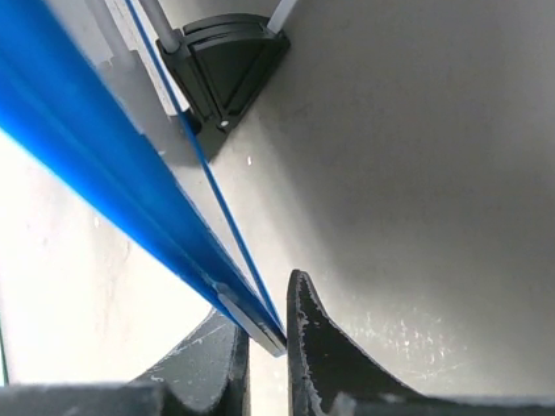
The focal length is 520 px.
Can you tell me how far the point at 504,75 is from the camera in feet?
0.396

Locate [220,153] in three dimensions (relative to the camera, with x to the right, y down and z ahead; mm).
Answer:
(-24, -22, 214)

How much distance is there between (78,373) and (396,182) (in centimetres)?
33.0

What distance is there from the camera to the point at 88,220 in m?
0.336

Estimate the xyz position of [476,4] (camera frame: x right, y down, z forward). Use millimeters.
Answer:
(49, -49, 124)

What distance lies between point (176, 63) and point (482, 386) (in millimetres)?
139

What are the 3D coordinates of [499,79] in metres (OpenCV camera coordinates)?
(0.053, -0.031, 0.122)

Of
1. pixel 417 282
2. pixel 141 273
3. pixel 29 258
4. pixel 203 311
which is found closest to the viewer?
pixel 417 282

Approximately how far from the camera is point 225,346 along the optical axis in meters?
0.096

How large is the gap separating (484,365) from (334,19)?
10.9 centimetres

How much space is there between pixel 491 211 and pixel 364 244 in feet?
0.142

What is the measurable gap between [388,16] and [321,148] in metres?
0.046

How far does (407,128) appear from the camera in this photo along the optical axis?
143 mm

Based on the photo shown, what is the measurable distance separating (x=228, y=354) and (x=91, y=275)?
0.276m

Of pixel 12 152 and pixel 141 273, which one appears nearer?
pixel 141 273

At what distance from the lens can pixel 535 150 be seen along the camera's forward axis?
117 millimetres

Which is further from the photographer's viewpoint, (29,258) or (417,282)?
(29,258)

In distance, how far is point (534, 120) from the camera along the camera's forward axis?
0.116 meters

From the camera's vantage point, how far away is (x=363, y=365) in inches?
3.57

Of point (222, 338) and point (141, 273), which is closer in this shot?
point (222, 338)

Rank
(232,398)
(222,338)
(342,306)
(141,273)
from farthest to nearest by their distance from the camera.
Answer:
(141,273) > (342,306) > (222,338) > (232,398)

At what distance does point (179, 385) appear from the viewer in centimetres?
7.8

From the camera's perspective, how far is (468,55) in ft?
0.416
